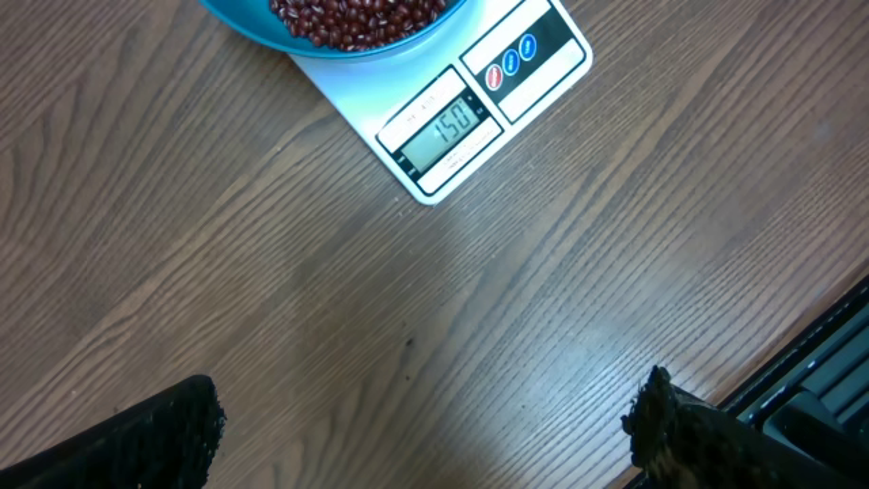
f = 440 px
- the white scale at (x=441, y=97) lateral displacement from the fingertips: 0.004 meters right
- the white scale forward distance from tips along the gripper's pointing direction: 0.227 meters
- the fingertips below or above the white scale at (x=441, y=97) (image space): below
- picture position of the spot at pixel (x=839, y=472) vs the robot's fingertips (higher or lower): lower
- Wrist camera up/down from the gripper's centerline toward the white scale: up
